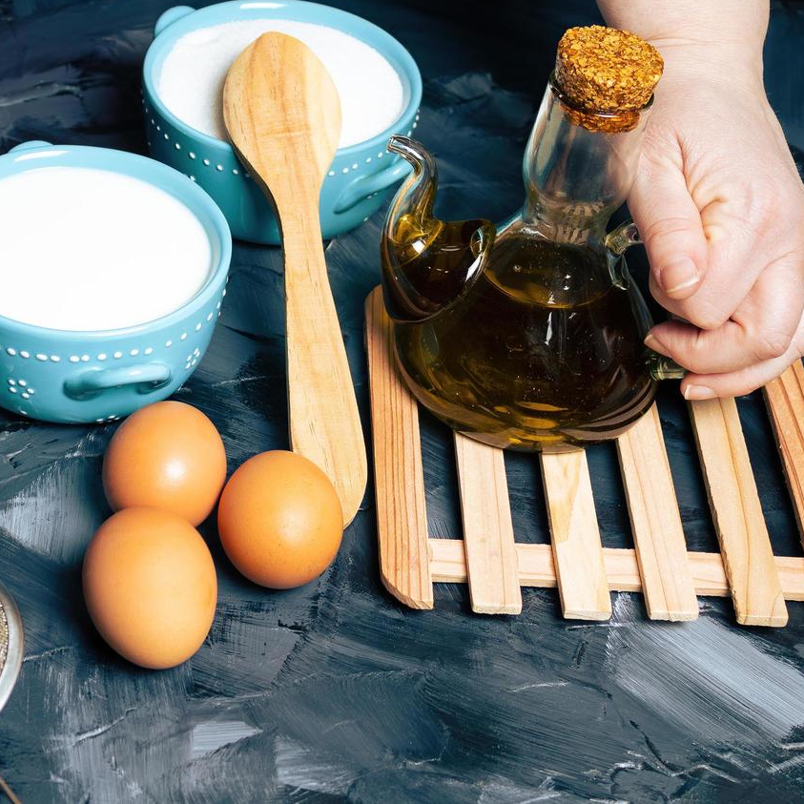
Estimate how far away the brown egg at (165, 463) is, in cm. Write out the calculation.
Edges: (103, 463), (227, 463)
True size parallel to the image plane ≈ 6.4 cm
Size in the image = 227 - 103 = 124 px
Focal length ≈ 1210 px
Depth = focal length * true size / size in the image = 1210 * 6.4 / 124 = 62.5 cm
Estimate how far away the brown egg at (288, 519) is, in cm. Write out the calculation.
Edges: (280, 449), (280, 590)
True size parallel to the image plane ≈ 7.0 cm
Size in the image = 590 - 449 = 141 px
Depth = focal length * true size / size in the image = 1210 * 7.0 / 141 = 60.1 cm
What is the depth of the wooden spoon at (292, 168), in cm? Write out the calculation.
Edges: (268, 30), (351, 521)
True size parallel to the image plane ≈ 30.5 cm
Size in the image = sqrt((351 - 268)^2 + (521 - 30)^2) = 498 px
Depth = focal length * true size / size in the image = 1210 * 30.5 / 498 = 74.1 cm
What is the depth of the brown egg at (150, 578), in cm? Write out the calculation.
Edges: (148, 507), (148, 669)
True size parallel to the image plane ≈ 7.5 cm
Size in the image = 669 - 507 = 162 px
Depth = focal length * true size / size in the image = 1210 * 7.5 / 162 = 56.0 cm
